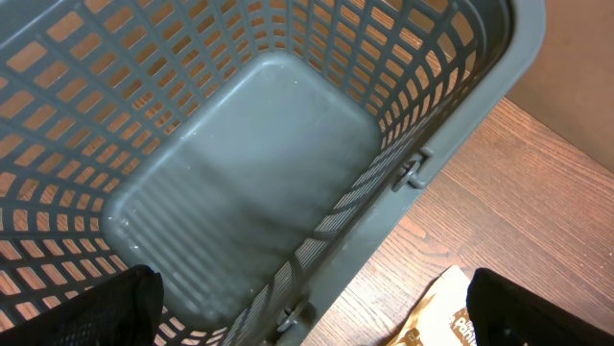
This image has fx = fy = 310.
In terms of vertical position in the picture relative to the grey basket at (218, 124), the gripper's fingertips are further down.
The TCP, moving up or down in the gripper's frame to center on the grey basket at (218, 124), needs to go 60 millimeters down.
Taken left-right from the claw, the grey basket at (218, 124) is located 129 millimeters left.
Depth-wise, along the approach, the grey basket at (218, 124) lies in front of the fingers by 360 millimeters.
